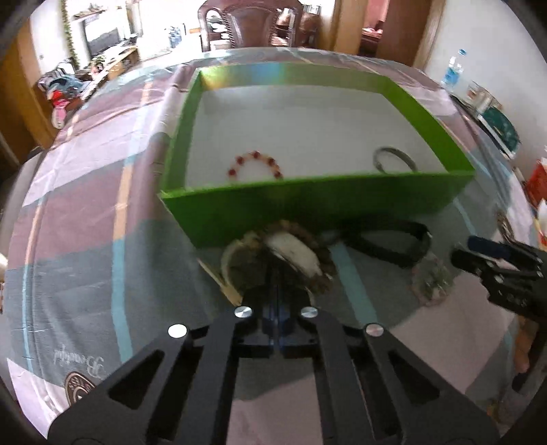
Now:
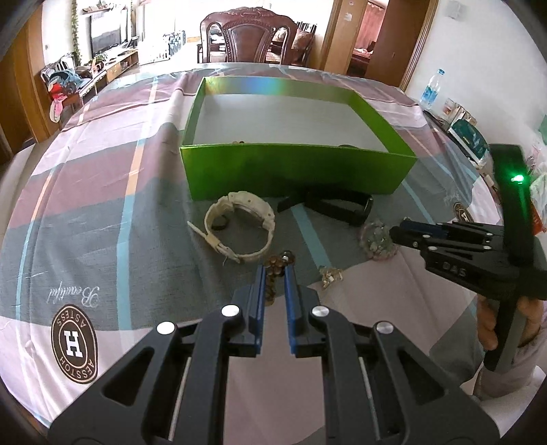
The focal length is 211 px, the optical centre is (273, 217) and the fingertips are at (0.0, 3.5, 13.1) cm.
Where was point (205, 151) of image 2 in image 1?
[197, 198]
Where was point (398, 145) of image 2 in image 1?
[456, 157]
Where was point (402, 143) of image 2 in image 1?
[457, 150]
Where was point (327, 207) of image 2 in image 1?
[376, 249]
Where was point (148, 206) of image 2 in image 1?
[140, 261]
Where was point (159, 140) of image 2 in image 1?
[148, 160]
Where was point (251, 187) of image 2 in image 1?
[273, 223]
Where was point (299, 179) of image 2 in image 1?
[337, 210]
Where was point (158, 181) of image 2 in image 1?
[149, 224]
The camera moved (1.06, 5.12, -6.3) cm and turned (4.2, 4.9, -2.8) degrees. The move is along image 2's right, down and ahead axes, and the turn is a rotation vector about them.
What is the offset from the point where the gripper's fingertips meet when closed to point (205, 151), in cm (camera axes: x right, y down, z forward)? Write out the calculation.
In image 1: (197, 198)
Lens distortion: too large to triangulate
Depth ≈ 16.7 cm
Right of the camera ≈ -5.8 cm
Down from the camera ≈ -5.7 cm
From the fingertips = (right, down, depth) − fingertips = (-5.8, -5.7, 16.7) − (0.0, 3.5, 13.1) = (-5.8, -9.2, 3.6) cm
Between the fingers? no
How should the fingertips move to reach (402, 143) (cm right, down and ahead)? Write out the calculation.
In image 1: (457, 150)
Lens distortion: large, but it has little effect on this depth
Corrected for the turn = (457, 150) rotated by (-4.2, -4.9, 2.8) degrees = (427, 178)
Parallax in y = 178 − 143 = 35 px
Pixels from centre = 178 − 217 = -39 px
Depth = (focal length × move down − pixels from centre × move ahead) / parallax = (211 × 5.12 − (-39) × (-6.3)) / 35 = (1080.32 − 245.7) / 35 = 834.62 / 35 = 23.8 cm
Right of the camera ≈ 17.7 cm
Down from the camera ≈ -10.2 cm
From the fingertips = (right, down, depth) − fingertips = (17.7, -10.2, 23.8) − (0.0, 3.5, 13.1) = (17.7, -13.7, 10.7) cm
Between the fingers? no
